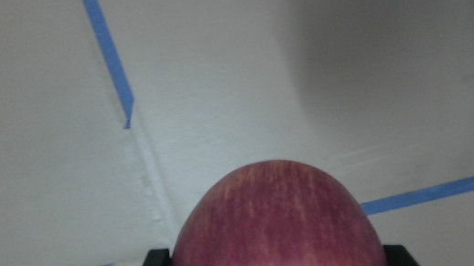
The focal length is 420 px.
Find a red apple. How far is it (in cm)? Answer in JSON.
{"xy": [278, 251], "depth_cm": 12.6}
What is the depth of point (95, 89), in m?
0.281
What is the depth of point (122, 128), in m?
0.286
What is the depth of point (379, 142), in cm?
26.9
